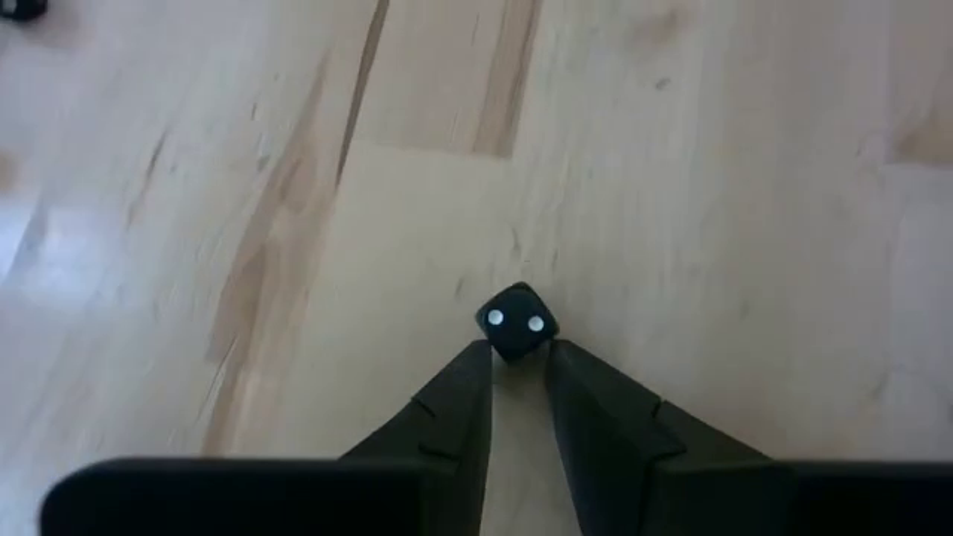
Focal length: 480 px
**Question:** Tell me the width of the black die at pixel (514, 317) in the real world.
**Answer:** Approx. 1.4 centimeters.

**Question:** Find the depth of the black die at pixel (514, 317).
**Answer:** Approx. 10.6 centimeters.

